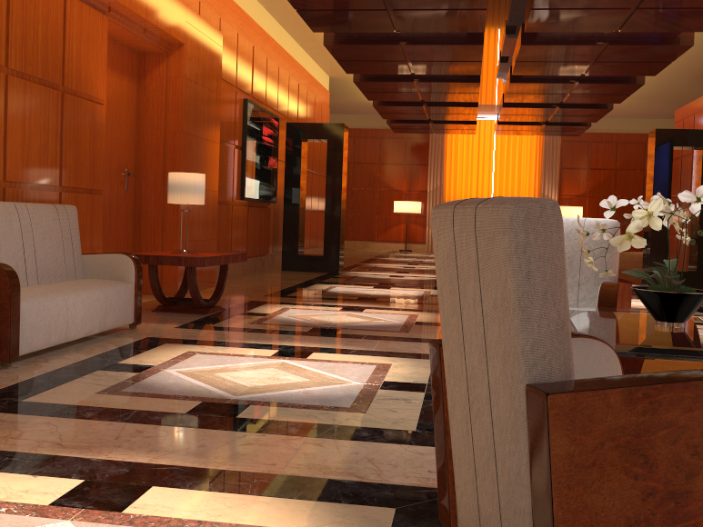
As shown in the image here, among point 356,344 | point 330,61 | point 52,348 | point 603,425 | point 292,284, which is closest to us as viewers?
point 603,425

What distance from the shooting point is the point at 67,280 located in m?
5.82

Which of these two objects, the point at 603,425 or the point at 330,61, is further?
the point at 330,61

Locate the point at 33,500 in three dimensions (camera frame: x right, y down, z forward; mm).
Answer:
(-983, 731, 2490)

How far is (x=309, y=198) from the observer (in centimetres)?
1660

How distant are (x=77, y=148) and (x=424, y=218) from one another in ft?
61.1

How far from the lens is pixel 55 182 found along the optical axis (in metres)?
6.35

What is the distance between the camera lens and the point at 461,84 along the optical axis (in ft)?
45.2

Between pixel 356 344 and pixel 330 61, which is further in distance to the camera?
pixel 330 61

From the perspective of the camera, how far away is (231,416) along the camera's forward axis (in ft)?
11.9

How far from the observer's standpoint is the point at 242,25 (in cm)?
1133

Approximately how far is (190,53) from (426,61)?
14.0 feet

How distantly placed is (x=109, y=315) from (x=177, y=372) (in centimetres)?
131

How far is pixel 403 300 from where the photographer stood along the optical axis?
30.4 feet

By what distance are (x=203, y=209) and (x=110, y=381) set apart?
5.40 meters

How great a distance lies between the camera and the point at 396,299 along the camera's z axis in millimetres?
9335

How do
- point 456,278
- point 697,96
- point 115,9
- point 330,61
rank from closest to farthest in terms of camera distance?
point 456,278
point 115,9
point 330,61
point 697,96

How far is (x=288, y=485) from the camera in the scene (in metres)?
2.72

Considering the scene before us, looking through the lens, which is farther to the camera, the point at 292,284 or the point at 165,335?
the point at 292,284

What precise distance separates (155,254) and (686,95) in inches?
644

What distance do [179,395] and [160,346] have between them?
150 cm

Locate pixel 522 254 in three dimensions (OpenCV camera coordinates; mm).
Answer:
(355, -18, 1680)

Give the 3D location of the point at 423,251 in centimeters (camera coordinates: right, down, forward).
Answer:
(221, -38, 2484)
